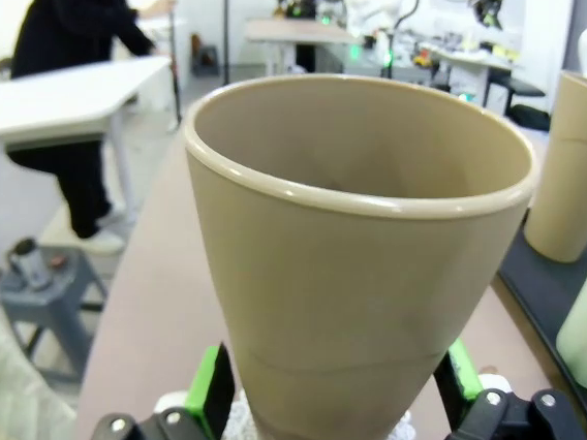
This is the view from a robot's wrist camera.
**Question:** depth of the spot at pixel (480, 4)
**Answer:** Estimated at 518 mm.

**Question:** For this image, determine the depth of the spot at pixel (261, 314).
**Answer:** It's about 70 mm away.

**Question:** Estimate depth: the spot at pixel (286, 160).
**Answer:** Somewhere near 113 mm.

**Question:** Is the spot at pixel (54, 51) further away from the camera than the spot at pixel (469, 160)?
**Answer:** Yes.

